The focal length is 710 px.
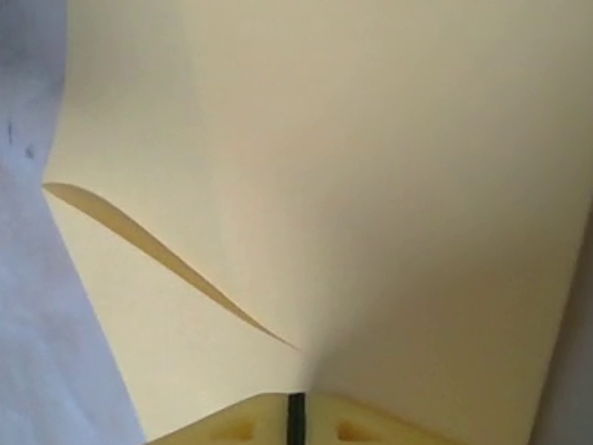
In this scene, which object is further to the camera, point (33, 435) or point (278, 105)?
point (33, 435)

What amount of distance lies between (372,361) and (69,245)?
3.03 inches

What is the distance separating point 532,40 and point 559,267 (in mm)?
22

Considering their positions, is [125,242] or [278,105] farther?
[125,242]

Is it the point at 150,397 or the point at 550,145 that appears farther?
the point at 150,397

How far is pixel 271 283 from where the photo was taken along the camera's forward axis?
3.88 inches

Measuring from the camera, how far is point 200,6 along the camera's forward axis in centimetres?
9.6

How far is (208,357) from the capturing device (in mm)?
114

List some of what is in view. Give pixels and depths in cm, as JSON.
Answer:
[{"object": "paper", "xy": [386, 47], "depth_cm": 7.6}]

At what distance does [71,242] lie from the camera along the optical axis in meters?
0.141

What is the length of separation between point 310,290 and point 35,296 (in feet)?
0.296

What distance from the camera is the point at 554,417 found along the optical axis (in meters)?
0.073

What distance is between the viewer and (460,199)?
0.242 ft

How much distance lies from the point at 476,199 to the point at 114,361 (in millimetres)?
90

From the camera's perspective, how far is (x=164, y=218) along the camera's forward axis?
0.373ft

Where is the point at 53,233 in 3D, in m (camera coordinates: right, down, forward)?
(-0.050, 0.002, 0.146)

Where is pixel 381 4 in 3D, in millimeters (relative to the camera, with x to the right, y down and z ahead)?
(9, -24, 75)

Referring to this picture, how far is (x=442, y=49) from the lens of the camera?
0.071m
